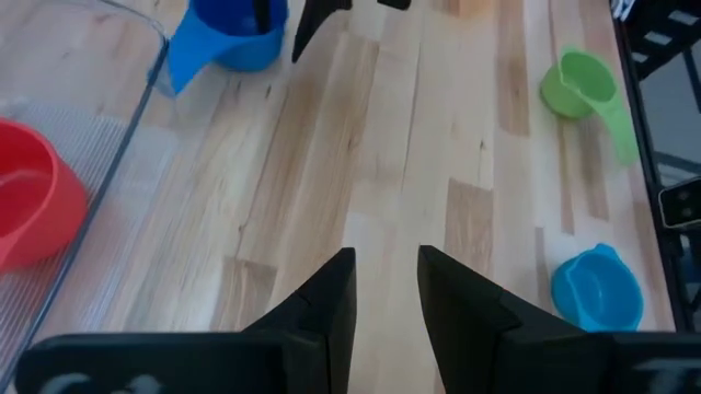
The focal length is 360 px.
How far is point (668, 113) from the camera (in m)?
0.465
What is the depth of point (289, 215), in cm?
28.9
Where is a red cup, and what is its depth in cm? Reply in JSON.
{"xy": [55, 209], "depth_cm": 21.1}
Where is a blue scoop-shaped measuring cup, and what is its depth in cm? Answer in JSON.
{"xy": [217, 36], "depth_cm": 28.4}
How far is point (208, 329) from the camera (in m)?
0.245
